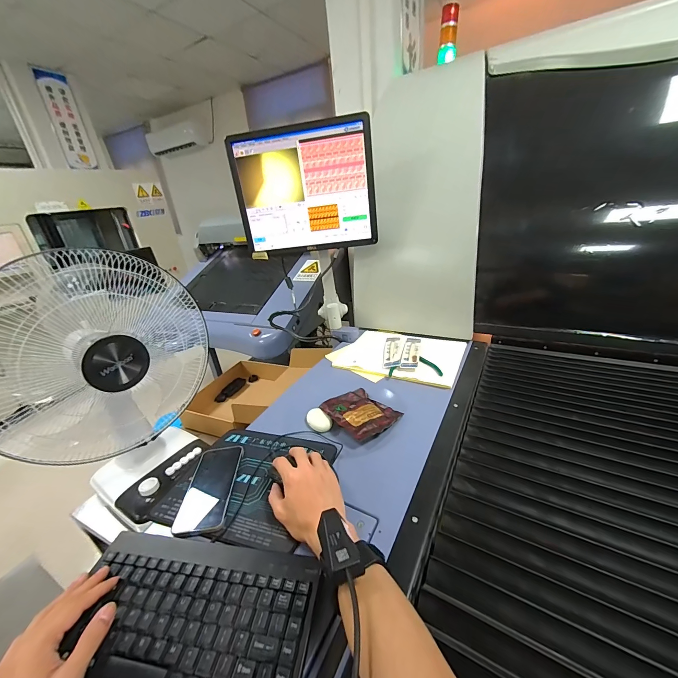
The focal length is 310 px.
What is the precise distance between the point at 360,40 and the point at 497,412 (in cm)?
185.2

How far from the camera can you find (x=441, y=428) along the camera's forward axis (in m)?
0.591

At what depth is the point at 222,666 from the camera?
0.967 feet

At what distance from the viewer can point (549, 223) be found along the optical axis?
1414 mm

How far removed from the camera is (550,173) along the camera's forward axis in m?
1.320

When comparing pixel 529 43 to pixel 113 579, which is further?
pixel 529 43

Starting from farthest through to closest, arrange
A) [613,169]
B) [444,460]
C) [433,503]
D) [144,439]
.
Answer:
1. [613,169]
2. [144,439]
3. [444,460]
4. [433,503]

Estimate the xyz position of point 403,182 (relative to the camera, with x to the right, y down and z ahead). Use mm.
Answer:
(186, -450, 883)

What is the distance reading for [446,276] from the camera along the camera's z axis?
88.4 centimetres

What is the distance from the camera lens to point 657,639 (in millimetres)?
313

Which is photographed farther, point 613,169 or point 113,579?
point 613,169

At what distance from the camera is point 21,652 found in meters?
0.290

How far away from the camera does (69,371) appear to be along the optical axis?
79.1 centimetres

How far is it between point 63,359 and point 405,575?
89.4 cm

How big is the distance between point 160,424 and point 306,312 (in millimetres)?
929

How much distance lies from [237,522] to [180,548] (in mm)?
78

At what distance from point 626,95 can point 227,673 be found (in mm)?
1732

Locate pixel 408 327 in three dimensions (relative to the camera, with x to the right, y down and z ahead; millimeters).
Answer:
(216, -37, 959)

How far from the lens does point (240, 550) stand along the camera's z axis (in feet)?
1.265

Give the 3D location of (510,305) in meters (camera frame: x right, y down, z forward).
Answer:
(0.878, -0.173, 1.575)

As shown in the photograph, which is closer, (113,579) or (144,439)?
(113,579)

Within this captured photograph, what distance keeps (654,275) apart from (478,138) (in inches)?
43.10

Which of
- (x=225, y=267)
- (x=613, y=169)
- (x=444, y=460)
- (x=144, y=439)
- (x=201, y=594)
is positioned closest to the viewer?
(x=201, y=594)
